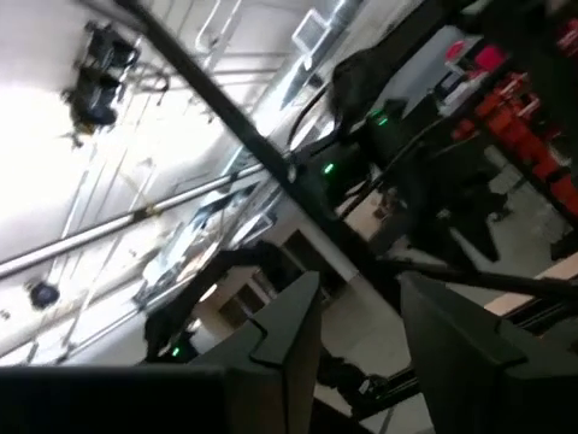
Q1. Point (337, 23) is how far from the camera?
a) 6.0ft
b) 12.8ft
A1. b)

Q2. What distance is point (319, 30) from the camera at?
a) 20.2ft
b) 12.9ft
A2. b)

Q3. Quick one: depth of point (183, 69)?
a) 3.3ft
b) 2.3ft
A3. b)

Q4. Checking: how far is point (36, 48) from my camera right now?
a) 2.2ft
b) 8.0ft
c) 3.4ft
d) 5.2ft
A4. b)

